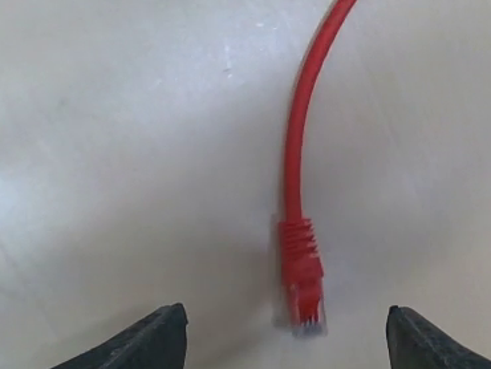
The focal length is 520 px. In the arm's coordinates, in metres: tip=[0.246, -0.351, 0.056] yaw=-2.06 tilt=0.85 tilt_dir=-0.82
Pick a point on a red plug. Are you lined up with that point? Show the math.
Red plug: pixel (297, 246)
Going straight down, the gripper lands at: (250, 295)
Gap right in the picture ≈ 0.015 m
Gap up in the picture ≈ 0.017 m
Picture right, in the arm's axes = (cos(yaw), sin(yaw)) = (cos(-2.06), sin(-2.06)) = (-0.470, -0.883)
Picture up, in the arm's axes = (-sin(yaw), cos(yaw)) = (0.883, -0.470)
Move = gap right × picture right + gap up × picture up = 0.015 × (-0.470, -0.883) + 0.017 × (0.883, -0.470) = (0.008, -0.021) m
New position = tip + move = (0.246, -0.351) + (0.008, -0.021) = (0.254, -0.372) m
Length of the move = √(0.008² + (-0.021)²) = 0.022 m
Lined up (within 0.02 m)? 0.022 ≥ 0.02, so no
